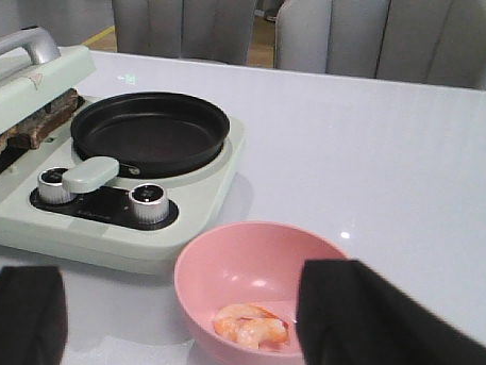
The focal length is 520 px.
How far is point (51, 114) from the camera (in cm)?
56.5
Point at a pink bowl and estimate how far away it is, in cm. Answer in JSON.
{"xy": [244, 261], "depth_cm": 41.4}
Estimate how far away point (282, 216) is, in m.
0.525
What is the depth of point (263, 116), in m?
0.726
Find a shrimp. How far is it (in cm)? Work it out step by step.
Pixel: (249, 325)
Edges: (214, 326), (286, 326)
Span in pixels = 286 - 214 = 72 px
Real span ≈ 5.2 cm
Depth = focal length × real span / span in pixels = 520 × 5.2 / 72 = 37.6 cm
